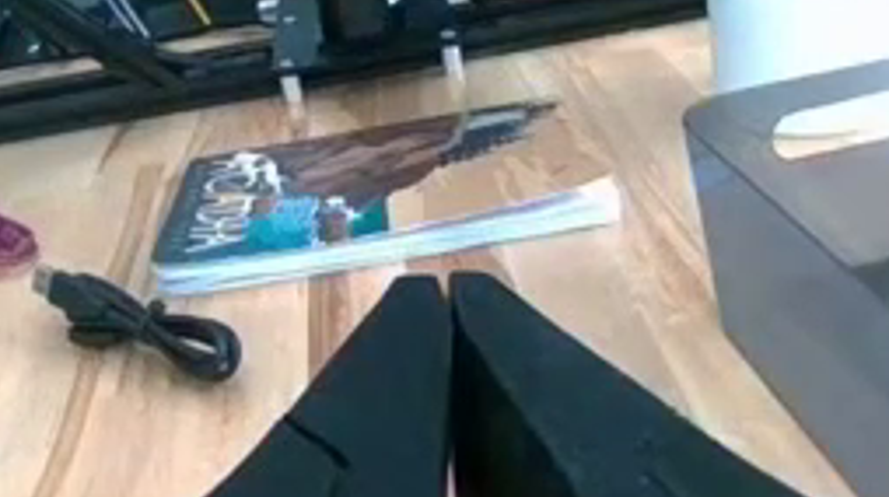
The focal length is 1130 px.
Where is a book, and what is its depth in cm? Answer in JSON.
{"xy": [484, 176], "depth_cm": 56.4}
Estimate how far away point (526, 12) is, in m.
0.786
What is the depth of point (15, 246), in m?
0.587
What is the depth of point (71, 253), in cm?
58.2
